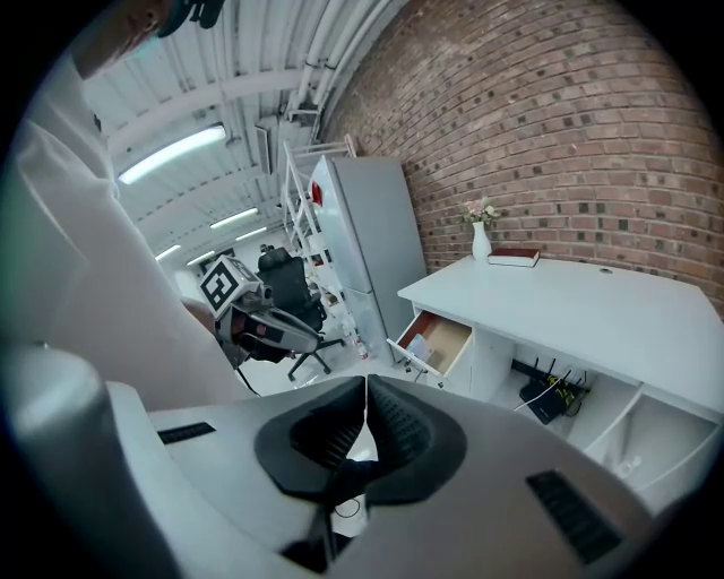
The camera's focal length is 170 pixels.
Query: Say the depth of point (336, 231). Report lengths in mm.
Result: 1198 millimeters
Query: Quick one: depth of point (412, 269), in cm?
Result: 133.3 centimeters
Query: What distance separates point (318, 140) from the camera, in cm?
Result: 207.2 centimeters
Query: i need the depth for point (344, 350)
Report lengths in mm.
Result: 1928 millimeters
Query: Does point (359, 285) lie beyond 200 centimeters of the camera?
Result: No
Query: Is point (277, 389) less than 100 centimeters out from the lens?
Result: No
